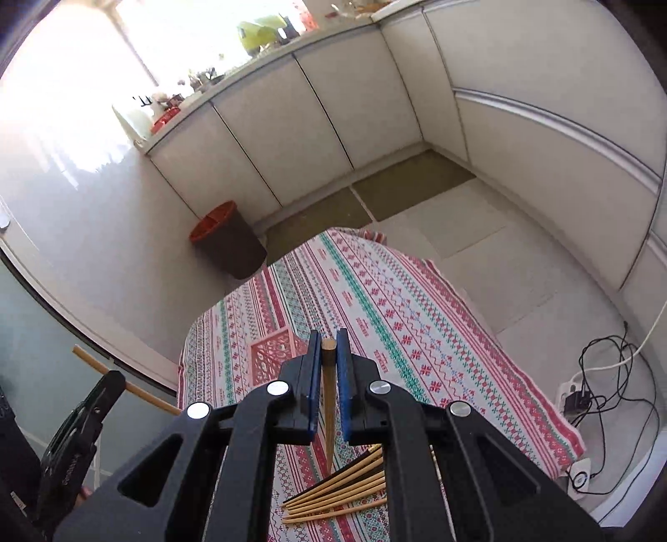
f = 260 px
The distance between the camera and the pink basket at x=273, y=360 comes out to 33.7 cm.
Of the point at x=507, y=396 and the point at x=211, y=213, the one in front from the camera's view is the point at x=507, y=396.
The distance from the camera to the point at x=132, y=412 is 37.3 cm.
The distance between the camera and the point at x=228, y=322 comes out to 57.0 cm.
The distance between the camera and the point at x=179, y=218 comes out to 101.7 cm.
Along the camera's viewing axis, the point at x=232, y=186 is 111.5 cm out.
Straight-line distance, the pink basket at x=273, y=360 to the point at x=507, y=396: 31.7 cm.
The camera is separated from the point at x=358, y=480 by 25.4 cm.
